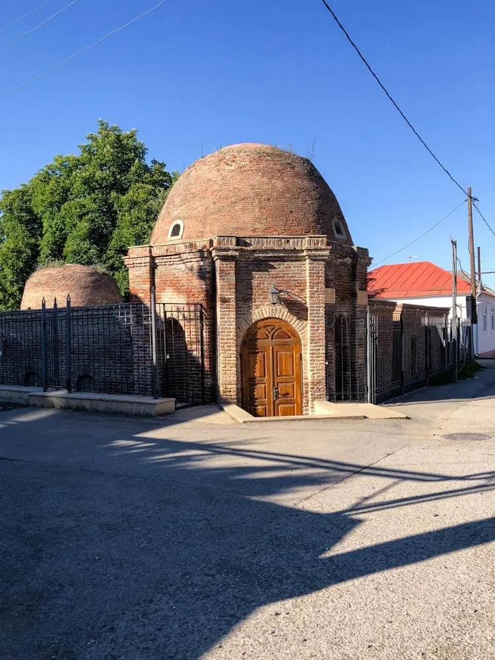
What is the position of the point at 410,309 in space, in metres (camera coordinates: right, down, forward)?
(5.81, -0.72, 19.44)

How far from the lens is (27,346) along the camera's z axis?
19.5m

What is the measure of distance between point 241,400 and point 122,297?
710 inches

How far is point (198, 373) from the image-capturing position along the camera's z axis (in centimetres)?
1345

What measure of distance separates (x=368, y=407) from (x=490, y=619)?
9.14m

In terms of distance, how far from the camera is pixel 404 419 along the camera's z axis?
11.7 metres

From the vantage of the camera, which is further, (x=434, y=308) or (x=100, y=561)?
(x=434, y=308)

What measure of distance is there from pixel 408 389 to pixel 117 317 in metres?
9.93

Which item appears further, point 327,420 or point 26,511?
point 327,420

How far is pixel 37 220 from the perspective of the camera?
1469 inches

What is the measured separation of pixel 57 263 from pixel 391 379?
58.2ft

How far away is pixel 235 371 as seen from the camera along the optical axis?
12.9 meters

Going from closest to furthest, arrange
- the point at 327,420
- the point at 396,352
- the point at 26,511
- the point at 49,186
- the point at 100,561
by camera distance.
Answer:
the point at 100,561 → the point at 26,511 → the point at 327,420 → the point at 396,352 → the point at 49,186

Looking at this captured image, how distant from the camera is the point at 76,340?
1752cm

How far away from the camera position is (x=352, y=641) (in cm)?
316

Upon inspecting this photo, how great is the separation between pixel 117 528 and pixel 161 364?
883 cm

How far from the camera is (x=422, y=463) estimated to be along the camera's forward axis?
24.6 feet

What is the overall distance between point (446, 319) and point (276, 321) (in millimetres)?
13926

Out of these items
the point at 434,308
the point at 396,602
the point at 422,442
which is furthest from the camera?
the point at 434,308

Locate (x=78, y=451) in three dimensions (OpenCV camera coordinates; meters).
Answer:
(-2.67, 1.91, 8.62)

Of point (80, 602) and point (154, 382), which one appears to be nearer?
point (80, 602)

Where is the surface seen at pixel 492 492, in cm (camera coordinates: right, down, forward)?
(274, 182, 611)

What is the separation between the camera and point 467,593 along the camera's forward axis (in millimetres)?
3756
